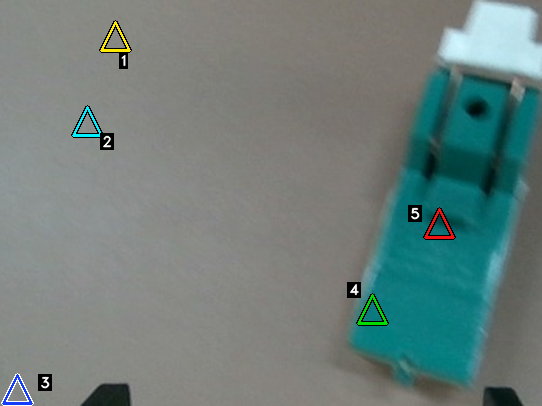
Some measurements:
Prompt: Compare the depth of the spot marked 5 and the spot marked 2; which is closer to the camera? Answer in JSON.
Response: {"answer": "spot marked 5"}

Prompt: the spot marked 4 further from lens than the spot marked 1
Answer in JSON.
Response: {"answer": false}

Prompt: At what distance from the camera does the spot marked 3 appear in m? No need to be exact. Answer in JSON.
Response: {"answer_m": 0.26}

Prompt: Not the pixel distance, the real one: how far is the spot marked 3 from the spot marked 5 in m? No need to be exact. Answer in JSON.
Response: {"answer_m": 0.18}

